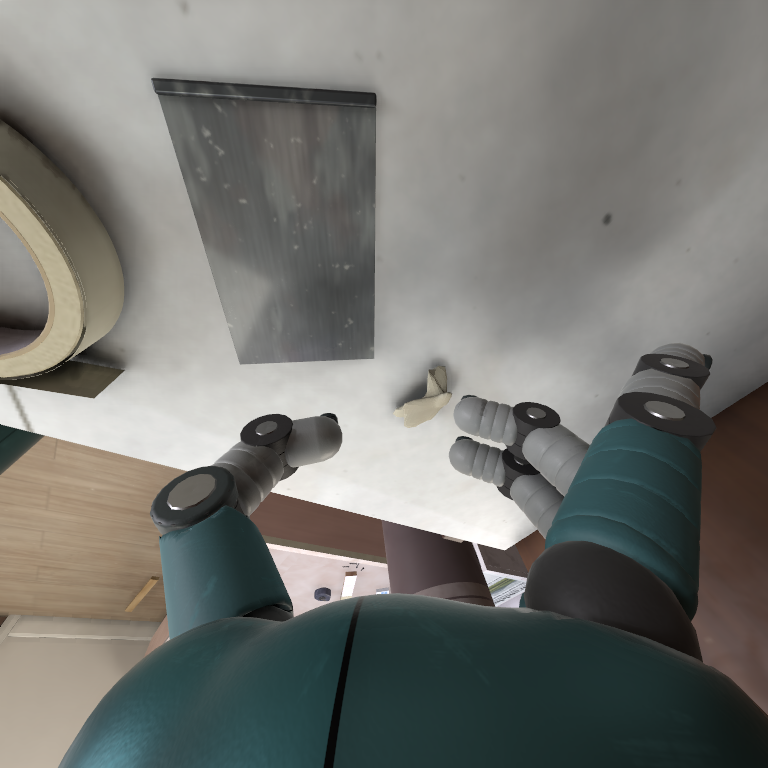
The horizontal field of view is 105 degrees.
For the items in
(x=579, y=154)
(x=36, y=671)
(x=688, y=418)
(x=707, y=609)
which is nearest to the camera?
(x=688, y=418)

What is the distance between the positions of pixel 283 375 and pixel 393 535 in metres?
0.684

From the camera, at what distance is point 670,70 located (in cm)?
11.2

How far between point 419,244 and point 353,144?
0.046m

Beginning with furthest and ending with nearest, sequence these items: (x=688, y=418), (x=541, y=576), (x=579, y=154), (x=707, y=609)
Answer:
1. (x=707, y=609)
2. (x=579, y=154)
3. (x=688, y=418)
4. (x=541, y=576)

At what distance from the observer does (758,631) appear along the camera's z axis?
18.8 cm

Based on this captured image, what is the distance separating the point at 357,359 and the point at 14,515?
2.041 m

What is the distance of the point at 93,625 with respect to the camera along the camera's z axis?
1.906 m

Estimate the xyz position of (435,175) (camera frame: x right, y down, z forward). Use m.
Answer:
(0.022, -0.087, 0.122)

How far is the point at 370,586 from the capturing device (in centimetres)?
135.2

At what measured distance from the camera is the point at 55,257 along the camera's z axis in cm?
10.0

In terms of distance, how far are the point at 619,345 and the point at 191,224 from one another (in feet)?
0.802

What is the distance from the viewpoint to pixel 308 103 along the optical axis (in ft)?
0.336

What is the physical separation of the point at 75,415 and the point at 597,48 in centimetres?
29.5

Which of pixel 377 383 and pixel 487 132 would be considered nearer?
pixel 487 132

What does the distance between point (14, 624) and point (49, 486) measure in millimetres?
1414

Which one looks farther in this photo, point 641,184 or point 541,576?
point 641,184

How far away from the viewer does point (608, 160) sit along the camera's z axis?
0.127 meters

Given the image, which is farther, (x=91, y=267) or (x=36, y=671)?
(x=36, y=671)

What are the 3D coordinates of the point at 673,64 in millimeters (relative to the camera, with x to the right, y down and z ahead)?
(111, -122, 111)

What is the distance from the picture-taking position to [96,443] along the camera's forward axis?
178mm

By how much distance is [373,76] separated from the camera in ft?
0.336

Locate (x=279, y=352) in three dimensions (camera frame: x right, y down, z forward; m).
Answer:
(-0.057, -0.017, 0.158)
